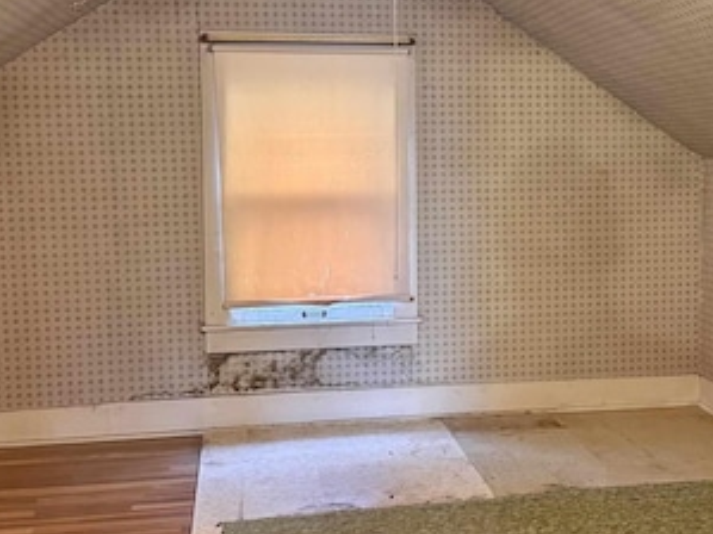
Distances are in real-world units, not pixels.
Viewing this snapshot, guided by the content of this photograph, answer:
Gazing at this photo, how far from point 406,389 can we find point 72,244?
153cm

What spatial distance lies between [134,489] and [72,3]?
70.3 inches

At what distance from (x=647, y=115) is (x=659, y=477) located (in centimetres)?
162

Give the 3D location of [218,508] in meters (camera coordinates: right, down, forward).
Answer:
(-0.44, 0.79, 3.18)

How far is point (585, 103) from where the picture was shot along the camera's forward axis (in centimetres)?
405

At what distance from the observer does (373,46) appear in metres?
3.94

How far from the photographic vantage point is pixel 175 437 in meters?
4.00

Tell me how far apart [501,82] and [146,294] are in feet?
5.80

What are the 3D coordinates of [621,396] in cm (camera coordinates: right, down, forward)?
(122, 60, 420)

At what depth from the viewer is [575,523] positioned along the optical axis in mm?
2888

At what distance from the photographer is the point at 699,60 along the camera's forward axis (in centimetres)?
301

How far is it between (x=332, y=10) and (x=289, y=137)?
1.87 ft

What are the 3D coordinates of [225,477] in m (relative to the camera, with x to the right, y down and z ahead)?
(-0.46, 0.75, 3.47)

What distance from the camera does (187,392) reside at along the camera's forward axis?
407 cm

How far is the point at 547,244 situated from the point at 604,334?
0.50 metres

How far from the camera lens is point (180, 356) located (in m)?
4.04

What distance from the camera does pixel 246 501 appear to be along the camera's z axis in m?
3.22

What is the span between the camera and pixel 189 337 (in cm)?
403
